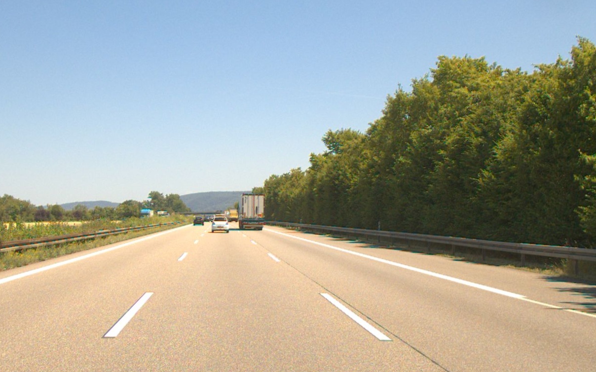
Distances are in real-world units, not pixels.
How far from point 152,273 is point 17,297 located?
663 cm

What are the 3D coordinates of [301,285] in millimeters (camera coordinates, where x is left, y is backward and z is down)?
(-79, -18001, 2140)

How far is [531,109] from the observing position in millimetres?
30207

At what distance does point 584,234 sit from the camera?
1049 inches

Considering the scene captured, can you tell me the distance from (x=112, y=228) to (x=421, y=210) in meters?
19.0

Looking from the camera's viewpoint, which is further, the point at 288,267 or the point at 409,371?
the point at 288,267

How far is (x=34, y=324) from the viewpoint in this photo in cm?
1091

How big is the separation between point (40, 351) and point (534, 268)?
18.7 m

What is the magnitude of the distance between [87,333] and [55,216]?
2969 cm

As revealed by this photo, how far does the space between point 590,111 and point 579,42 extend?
380 centimetres

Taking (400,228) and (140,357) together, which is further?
(400,228)

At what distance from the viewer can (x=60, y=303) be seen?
536 inches

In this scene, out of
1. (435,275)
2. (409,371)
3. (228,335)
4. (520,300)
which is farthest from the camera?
(435,275)

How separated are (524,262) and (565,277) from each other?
553 cm

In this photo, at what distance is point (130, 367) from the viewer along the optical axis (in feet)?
25.7

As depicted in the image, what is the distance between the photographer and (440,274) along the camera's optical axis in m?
21.9

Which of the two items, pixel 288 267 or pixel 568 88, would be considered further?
pixel 568 88

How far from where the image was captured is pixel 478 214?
113 ft

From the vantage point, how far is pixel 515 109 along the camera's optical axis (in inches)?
1193

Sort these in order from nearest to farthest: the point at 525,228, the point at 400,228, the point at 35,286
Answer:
1. the point at 35,286
2. the point at 525,228
3. the point at 400,228

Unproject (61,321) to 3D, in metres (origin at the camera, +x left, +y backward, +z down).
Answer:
(3.37, -11.13, 1.85)

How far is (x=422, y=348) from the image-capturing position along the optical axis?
9.41 meters

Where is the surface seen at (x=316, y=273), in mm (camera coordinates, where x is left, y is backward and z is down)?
(-512, -21786, 2274)
